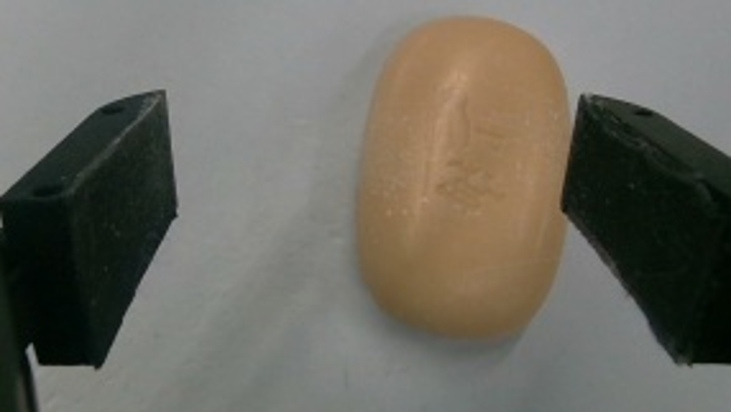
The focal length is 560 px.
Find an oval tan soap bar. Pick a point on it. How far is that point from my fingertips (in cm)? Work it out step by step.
Where the fingertips would meet: pixel (359, 116), depth ≈ 10.8 cm
Oval tan soap bar: pixel (463, 152), depth ≈ 14.8 cm
Ahead = object depth - fingertip depth = 14.8 - 10.8 = 4.0 cm
Right of the fingertips ≈ 3.0 cm
Down from the fingertips ≈ 0.8 cm
Straight-line distance = sqrt(ahead^2 + right^2 + down^2) = sqrt(4.0^2 + 3.0^2 + 0.8^2) = 5.1 cm
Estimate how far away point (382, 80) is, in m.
0.164
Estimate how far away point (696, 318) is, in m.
0.074
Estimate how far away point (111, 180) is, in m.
0.082
